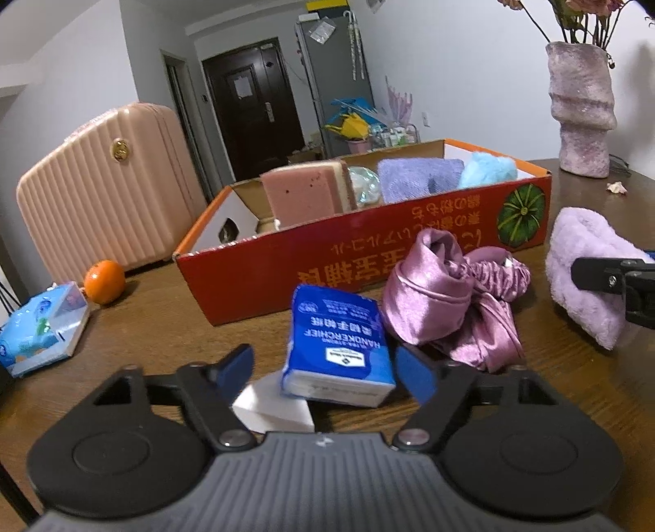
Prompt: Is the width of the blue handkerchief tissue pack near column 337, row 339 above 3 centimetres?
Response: yes

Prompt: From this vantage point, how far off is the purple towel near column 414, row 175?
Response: I'd say 26.5 centimetres.

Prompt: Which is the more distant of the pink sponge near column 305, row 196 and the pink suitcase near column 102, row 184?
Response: I'd go with the pink suitcase.

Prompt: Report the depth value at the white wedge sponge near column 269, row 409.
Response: Close to 13.9 centimetres.

